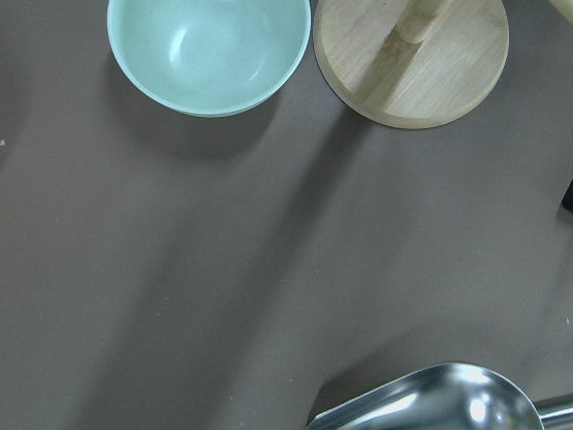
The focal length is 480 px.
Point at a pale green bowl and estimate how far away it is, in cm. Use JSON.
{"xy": [209, 17], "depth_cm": 36.2}
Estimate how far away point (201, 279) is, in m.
0.346
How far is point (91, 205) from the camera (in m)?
0.353
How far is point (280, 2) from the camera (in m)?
0.337
